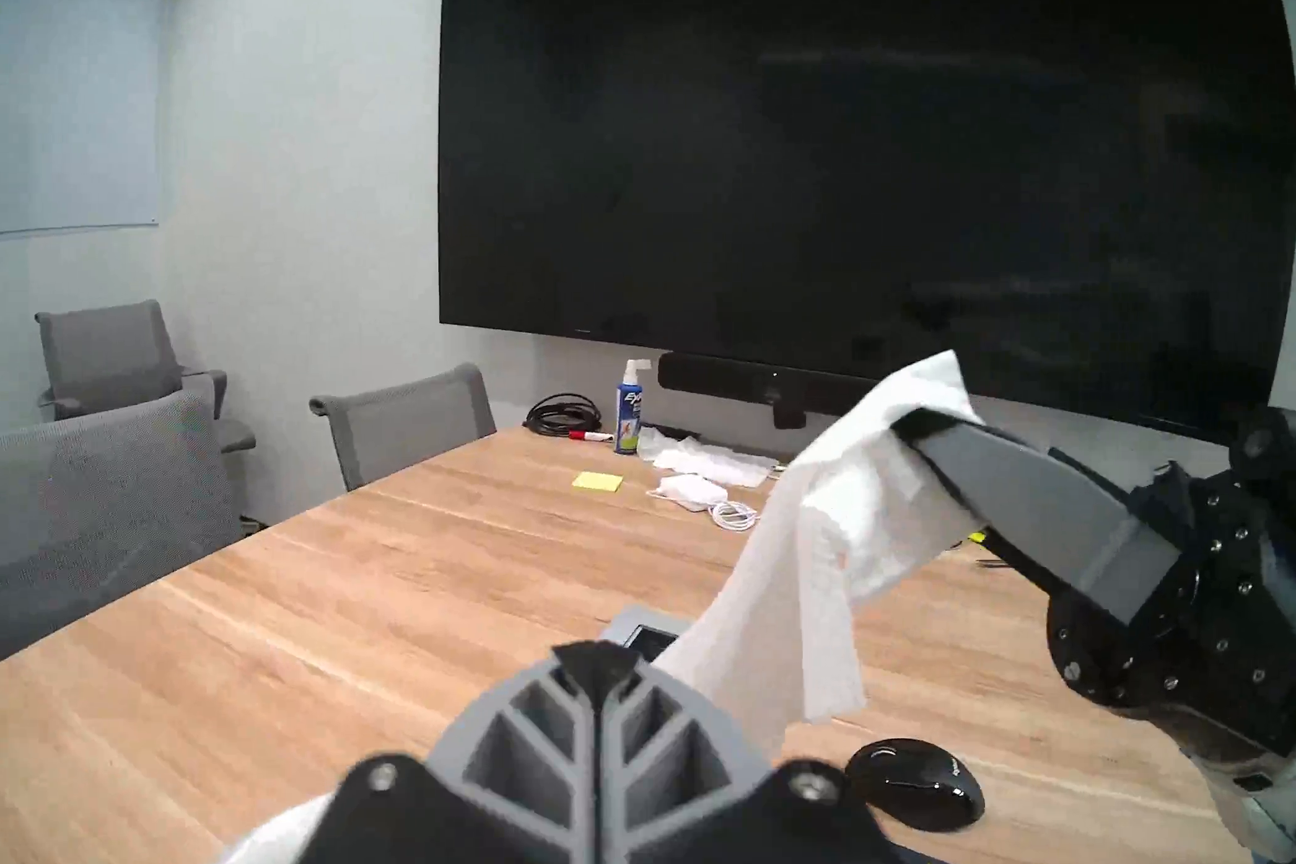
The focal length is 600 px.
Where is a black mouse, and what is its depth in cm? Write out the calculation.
Position in the image: (909, 780)
Edges: (858, 751), (980, 817)
Apparent size = √((980 − 858)² + (817 − 751)²) = 139 px
Real size ≈ 9.9 cm
Depth = focal length × real size / apparent size = 600 × 9.9 / 139 = 42.7 cm
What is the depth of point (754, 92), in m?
0.986
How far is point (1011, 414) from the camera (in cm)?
105.2
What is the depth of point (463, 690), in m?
0.523
